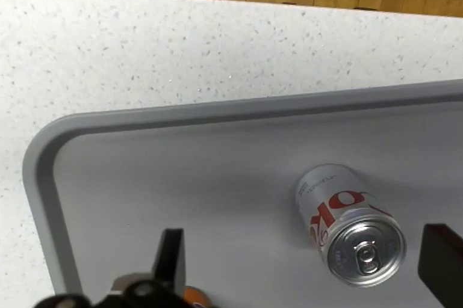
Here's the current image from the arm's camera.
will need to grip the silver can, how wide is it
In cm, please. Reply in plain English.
Something like 5.1 cm.
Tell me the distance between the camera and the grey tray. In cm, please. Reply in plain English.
Depth: 37.6 cm.
